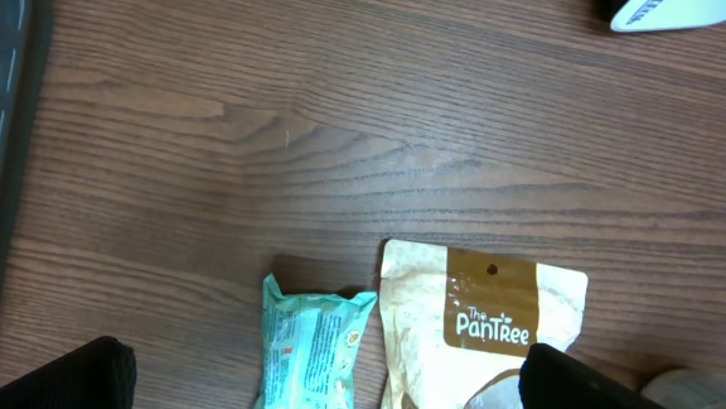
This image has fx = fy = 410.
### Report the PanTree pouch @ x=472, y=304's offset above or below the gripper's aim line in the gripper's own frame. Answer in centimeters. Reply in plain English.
The TCP, moving up or down in the end effector's frame to center on the PanTree pouch @ x=472, y=304, needs to go 10.1 cm down.

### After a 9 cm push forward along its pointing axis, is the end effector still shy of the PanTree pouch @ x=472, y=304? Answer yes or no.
Yes.

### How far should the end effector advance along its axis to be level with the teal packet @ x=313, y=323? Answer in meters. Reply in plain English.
Counting only the direction the gripper points, the teal packet @ x=313, y=323 is ahead of the jaw tips by 0.138 m.

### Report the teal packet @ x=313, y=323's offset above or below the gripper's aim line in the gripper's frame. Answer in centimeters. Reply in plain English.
The gripper's vertical error to the teal packet @ x=313, y=323, expressed in its own frame, is 10.8 cm down.

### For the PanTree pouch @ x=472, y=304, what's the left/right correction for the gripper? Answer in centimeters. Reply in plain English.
The off-center distance of the PanTree pouch @ x=472, y=304 from the gripper centerline is 10.0 cm to the right.

